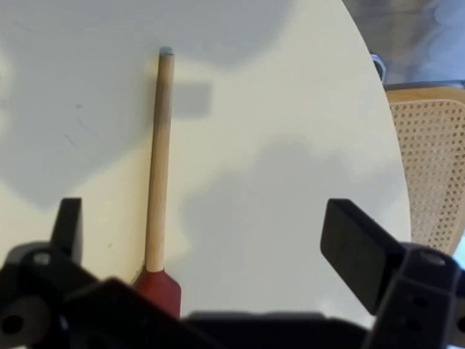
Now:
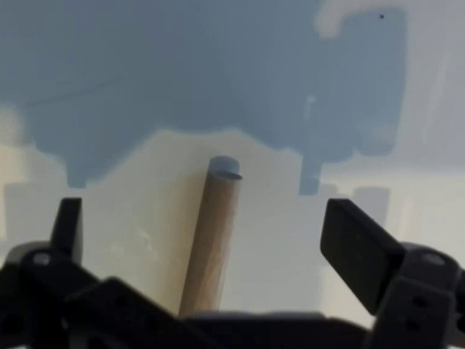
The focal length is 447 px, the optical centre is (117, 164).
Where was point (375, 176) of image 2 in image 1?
[233, 48]
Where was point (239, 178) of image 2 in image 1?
[172, 54]
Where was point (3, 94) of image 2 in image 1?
[61, 26]
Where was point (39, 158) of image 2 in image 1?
[80, 55]
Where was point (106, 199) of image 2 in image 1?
[113, 72]
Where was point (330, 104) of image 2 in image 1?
[209, 16]
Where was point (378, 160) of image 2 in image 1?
[233, 40]
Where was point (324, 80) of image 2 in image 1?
[205, 5]
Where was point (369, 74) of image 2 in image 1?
[224, 1]
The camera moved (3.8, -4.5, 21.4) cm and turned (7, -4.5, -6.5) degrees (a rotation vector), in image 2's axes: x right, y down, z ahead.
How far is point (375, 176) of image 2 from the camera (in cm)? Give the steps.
Same point in image 1: (233, 48)
Lens distortion: small
Without the rotation = (233, 48) rotated by (-7, 4.5, 6.5) degrees = (278, 118)
Shift in x = 278 - 375 = -97 px
Pixels from centre = 278 - 117 = 161 px
Depth = (focal length × move right - pixels from centre × move ahead) / shift = (447 × 3.8 - 161 × 21.4) / (-97) = (1698.6 - 3445.4) / (-97) = -1746.8 / (-97) = 18.0 cm
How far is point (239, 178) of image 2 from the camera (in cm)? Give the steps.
Same point in image 1: (172, 54)
Lens distortion: small
Without the rotation = (172, 54) rotated by (-7, 4.5, 6.5) degrees = (215, 118)
Shift in y = 118 - 178 = -60 px
Pixels from centre = 118 - 164 = -46 px
Depth = (focal length × move down - pixels from centre × move ahead) / shift = (447 × (-4.5) - (-46) × 21.4) / (-60) = (-2011.5 - (-984.4)) / (-60) = -1027.1 / (-60) = 17.1 cm
